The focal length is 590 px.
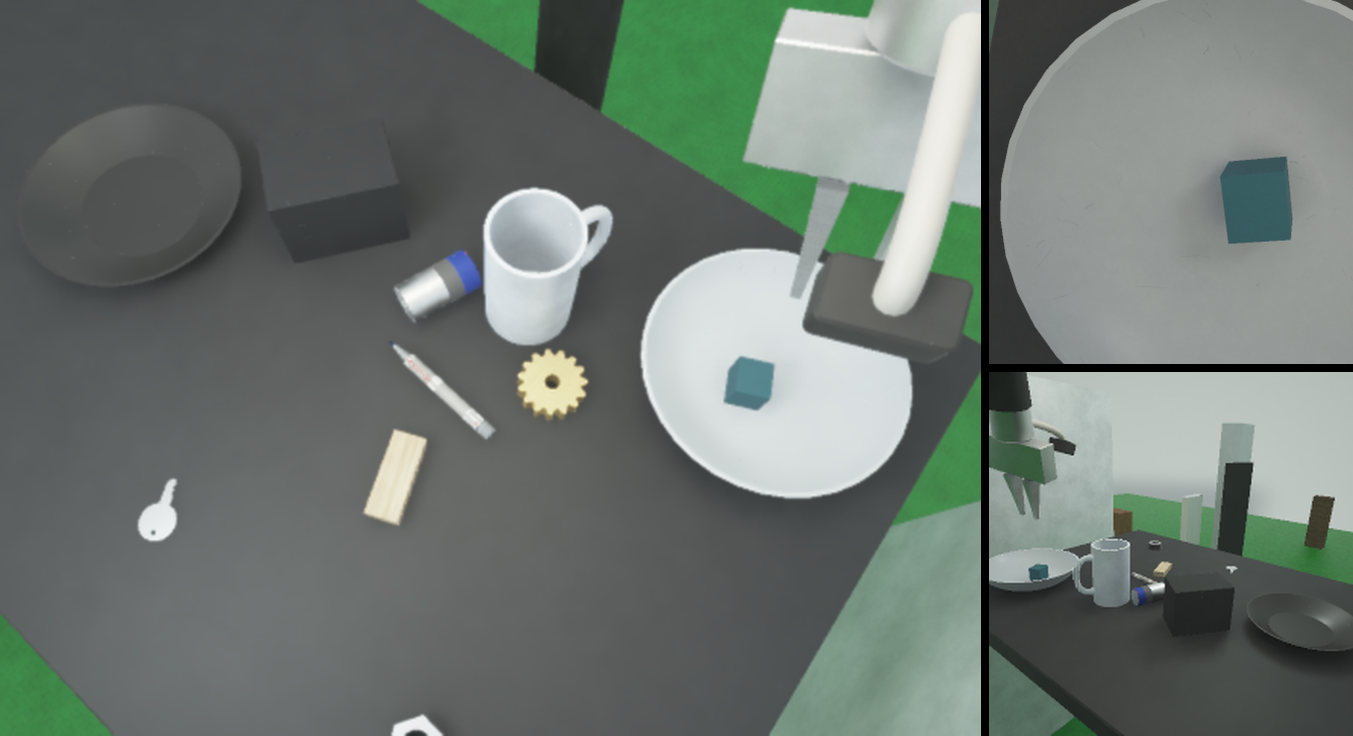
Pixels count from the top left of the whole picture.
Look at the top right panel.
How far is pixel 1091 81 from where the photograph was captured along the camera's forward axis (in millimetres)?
242

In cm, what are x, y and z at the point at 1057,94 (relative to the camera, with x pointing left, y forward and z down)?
(4.5, 23.8, -3.5)

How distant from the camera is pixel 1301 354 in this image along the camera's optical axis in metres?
0.265

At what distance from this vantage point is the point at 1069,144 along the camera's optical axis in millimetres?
256

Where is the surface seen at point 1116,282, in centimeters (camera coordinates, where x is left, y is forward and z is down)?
(2.5, 27.9, 4.7)

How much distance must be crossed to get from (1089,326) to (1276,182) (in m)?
0.111

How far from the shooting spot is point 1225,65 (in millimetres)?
243

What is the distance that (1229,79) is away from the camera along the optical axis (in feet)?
0.811

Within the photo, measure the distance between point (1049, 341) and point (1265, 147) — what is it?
0.414 ft

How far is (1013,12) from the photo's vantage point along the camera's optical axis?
0.882 feet

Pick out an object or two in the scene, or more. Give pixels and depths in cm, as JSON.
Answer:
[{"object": "block", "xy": [1257, 200], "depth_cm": 23.4}, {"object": "bowl", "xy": [1155, 203], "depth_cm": 27.3}]

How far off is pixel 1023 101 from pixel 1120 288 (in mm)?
98

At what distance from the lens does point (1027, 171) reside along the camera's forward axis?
0.823ft

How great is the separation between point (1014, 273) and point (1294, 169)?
12.7 cm

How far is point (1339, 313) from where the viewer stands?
0.261m
